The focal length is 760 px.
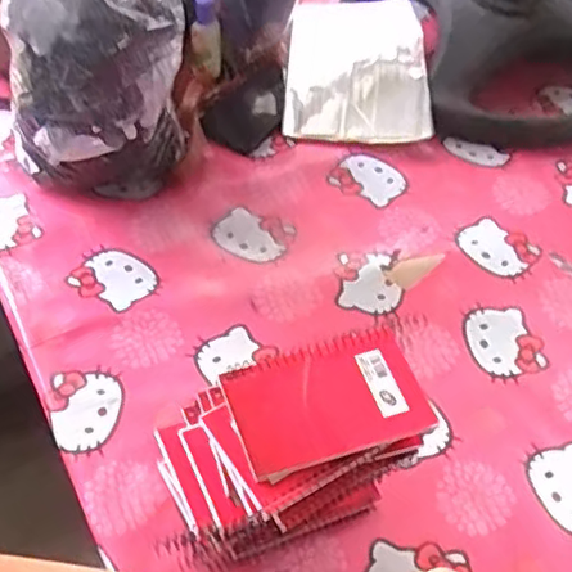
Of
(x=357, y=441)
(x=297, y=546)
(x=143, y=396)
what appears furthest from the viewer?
(x=143, y=396)

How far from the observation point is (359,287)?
77.6 centimetres

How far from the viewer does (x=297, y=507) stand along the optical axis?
489 millimetres

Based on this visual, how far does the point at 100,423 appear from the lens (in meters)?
0.640

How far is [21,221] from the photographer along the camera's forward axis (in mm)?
762

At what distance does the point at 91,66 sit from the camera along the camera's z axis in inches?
27.73

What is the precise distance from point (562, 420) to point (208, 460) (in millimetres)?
349

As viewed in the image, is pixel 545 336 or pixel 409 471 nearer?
pixel 409 471

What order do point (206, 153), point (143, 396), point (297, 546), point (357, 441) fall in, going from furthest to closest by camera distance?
point (206, 153) → point (143, 396) → point (297, 546) → point (357, 441)

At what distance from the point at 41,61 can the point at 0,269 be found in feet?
0.670

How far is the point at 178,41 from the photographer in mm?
759

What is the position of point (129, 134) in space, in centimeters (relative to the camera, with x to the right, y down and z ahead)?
(-16.0, -15.2, 76.0)

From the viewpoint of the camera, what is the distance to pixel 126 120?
0.746m

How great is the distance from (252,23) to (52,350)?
1.673 ft

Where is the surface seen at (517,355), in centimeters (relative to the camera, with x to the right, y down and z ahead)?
(21.8, 6.8, 74.7)

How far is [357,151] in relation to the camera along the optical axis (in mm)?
906

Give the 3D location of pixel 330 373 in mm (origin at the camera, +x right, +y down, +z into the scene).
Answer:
(30, 62, 530)

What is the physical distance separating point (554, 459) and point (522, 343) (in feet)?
0.397

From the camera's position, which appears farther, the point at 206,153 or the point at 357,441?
the point at 206,153

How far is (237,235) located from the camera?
2.639ft

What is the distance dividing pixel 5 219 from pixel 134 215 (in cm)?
13.4

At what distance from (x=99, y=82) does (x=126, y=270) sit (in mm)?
181
